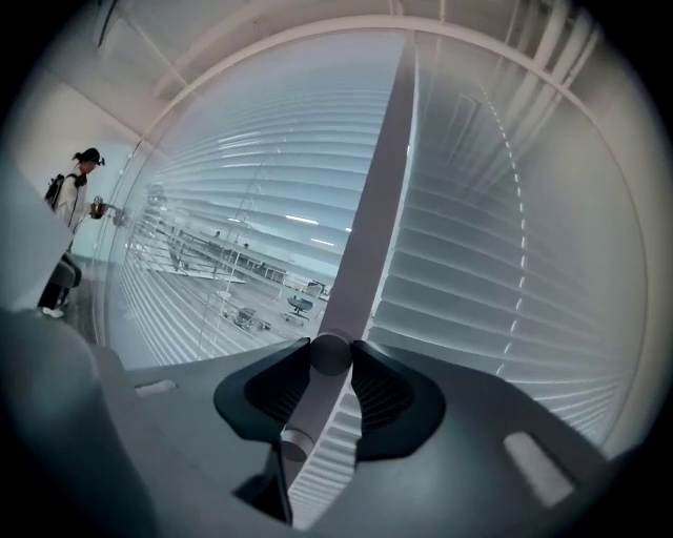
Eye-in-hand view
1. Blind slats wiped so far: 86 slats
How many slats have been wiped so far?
So far, 86 slats have been wiped.
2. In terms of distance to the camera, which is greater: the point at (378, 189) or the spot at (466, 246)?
the spot at (466, 246)
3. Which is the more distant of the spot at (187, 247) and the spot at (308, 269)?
the spot at (187, 247)
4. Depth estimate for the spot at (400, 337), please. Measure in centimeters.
roughly 13.4 cm
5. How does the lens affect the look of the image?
Strong fisheye distortion with dark corners.
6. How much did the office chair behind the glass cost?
The photo can't show what the chair cost.
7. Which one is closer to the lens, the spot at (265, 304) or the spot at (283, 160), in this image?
the spot at (265, 304)
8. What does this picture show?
A fisheye view from a gripper facing a window with white horizontal blinds, with a room containing chairs visible through it and a person in a dark cap standing at the left.
